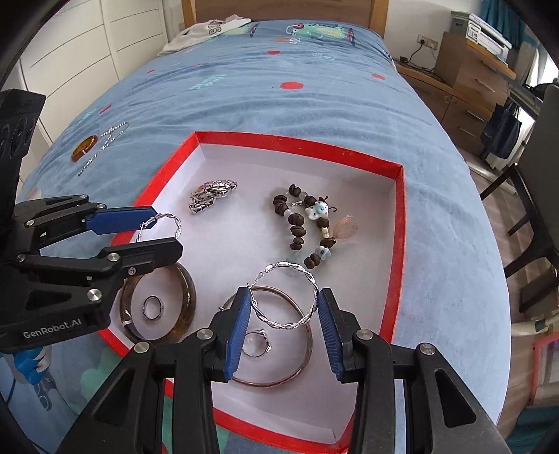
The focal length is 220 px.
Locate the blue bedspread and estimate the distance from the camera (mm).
(314, 104), 276 mm
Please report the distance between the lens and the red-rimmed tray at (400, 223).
129 mm
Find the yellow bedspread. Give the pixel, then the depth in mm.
Not in this picture
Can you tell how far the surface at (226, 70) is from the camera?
411 mm
